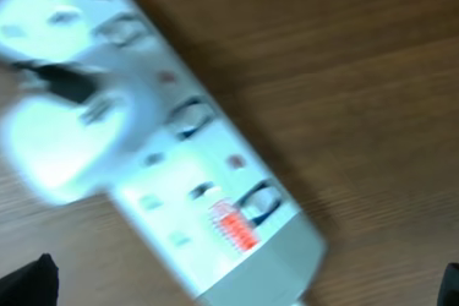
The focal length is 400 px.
The white adapter is to the right of the end effector, true? (yes/no) no
What forward advance puts the fingertips level with the white adapter? I need it in m. 0.083 m
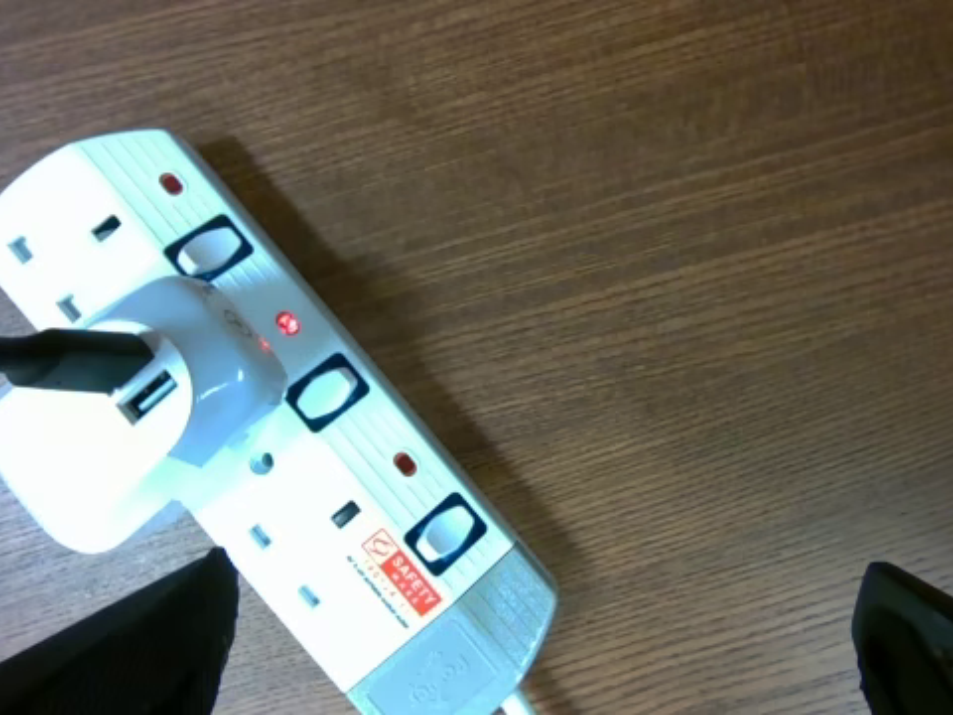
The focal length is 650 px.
The white adapter at (400, 578) is to the right of the end effector, true? (yes/no) no
What forward advance puts the fingertips level with the white adapter at (400, 578)? I need it in m. 0.070 m
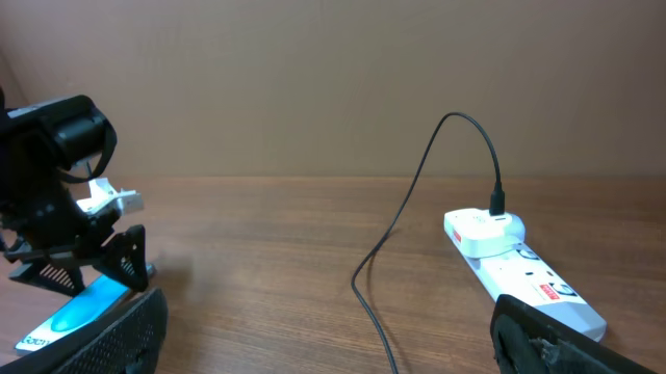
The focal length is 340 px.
The white adapter at (486, 235) is to the right of the end effector, true? (yes/no) yes
What forward advance puts the fingertips level with the white adapter at (486, 235)? I need it in m. 0.220 m
